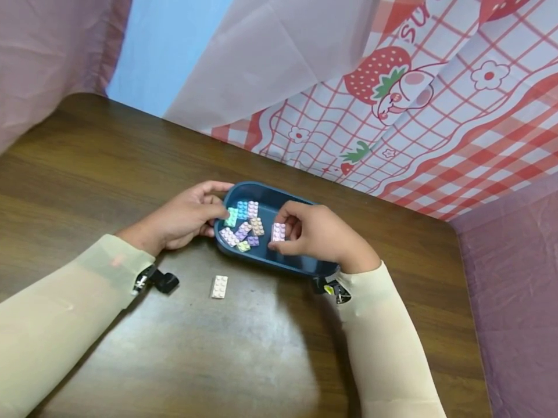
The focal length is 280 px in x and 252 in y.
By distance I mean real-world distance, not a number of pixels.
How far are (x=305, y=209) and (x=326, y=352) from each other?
0.944 feet

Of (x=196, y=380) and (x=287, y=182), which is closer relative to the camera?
(x=196, y=380)

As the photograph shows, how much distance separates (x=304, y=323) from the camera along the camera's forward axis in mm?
511

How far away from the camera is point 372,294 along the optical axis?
39.5cm

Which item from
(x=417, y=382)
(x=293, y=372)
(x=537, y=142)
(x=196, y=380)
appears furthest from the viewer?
(x=537, y=142)

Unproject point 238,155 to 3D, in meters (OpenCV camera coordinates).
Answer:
(-0.092, -0.138, 0.665)

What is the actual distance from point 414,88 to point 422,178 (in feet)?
0.868

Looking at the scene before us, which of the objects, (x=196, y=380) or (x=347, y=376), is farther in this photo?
(x=347, y=376)

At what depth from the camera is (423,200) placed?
70.7cm

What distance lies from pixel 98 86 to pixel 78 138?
123 millimetres

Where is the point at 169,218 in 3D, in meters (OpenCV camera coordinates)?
(-0.159, 0.015, 0.427)

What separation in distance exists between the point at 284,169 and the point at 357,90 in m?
0.281

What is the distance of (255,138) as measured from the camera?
0.644 metres

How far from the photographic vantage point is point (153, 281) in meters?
0.437

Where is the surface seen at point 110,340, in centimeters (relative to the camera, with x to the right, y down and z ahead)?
(-23.2, 20.2, 41.3)

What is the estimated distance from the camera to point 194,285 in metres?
0.482

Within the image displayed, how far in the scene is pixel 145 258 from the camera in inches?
16.25

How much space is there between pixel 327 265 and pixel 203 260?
0.801 feet

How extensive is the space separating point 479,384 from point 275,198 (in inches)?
24.24

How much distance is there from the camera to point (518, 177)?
60.9 centimetres

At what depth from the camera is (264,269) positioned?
53.7 centimetres

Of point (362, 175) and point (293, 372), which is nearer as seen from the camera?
point (293, 372)

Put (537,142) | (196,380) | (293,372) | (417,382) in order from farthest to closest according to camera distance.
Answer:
(537,142) → (293,372) → (196,380) → (417,382)
